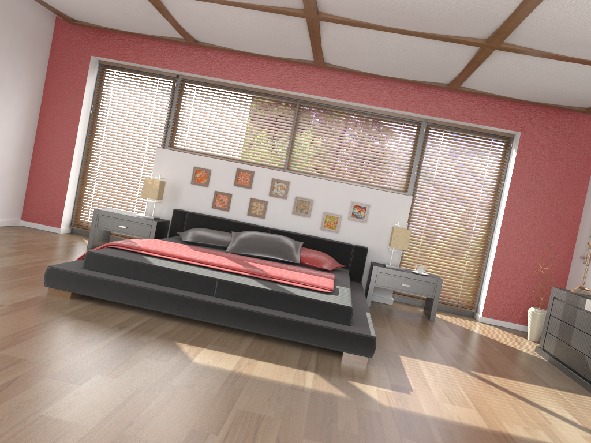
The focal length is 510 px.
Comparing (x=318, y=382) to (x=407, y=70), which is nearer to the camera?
(x=318, y=382)

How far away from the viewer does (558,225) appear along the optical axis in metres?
5.50

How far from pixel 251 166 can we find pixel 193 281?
249 cm

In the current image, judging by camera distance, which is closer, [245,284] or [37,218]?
[245,284]

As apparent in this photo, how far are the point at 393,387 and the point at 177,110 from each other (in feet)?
14.2

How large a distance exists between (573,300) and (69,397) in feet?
12.3

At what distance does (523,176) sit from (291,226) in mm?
2562

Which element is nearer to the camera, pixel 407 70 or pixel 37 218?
pixel 407 70

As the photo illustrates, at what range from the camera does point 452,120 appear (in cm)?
558

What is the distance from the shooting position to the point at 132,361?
2.48 meters

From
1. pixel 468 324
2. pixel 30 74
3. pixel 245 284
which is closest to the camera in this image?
pixel 245 284

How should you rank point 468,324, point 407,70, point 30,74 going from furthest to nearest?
point 30,74, point 468,324, point 407,70

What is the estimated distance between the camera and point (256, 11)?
164 inches

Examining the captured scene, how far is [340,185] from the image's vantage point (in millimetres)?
5598

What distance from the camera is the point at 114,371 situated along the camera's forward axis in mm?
2330

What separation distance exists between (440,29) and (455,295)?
311 centimetres

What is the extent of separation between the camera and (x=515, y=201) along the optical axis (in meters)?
5.53

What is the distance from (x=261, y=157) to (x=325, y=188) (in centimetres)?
89

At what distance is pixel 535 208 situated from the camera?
18.1ft

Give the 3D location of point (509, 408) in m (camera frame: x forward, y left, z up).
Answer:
(2.90, -1.21, -1.06)

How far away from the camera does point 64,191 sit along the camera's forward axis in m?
5.99

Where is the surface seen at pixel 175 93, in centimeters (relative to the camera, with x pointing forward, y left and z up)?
(605, 142, 151)

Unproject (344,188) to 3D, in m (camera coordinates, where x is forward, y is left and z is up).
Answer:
(5.59, -0.53, 0.36)
